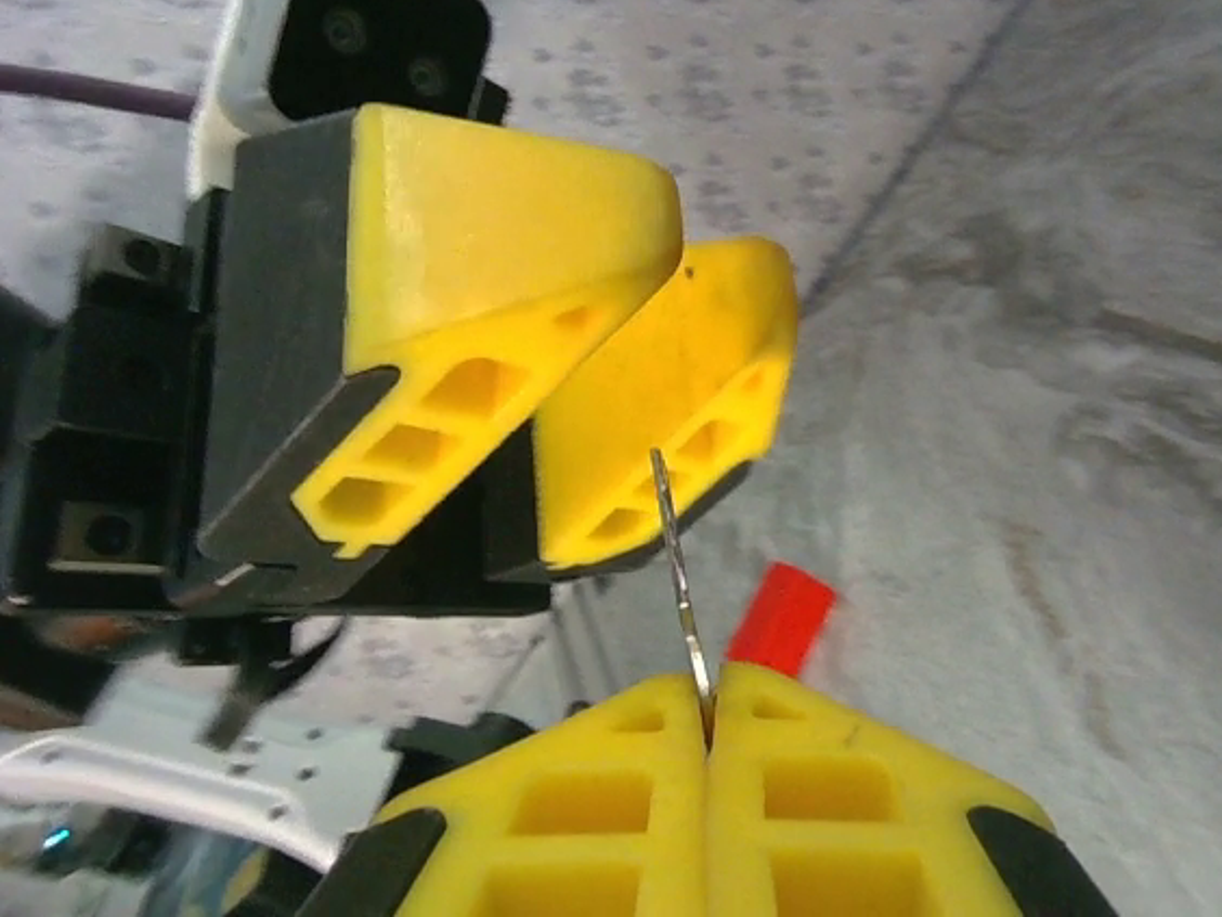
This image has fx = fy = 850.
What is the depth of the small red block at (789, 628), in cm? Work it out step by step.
True size: about 3.9 cm
Opposite edges: (747, 607), (813, 640)
Size in the image = sqrt((813 - 747)^2 + (640 - 607)^2) = 74 px
Distance = focal length * true size / size in the image = 850 * 3.9 / 74 = 44.8 cm
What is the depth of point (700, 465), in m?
0.14
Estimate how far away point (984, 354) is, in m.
0.47
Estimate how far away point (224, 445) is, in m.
0.10
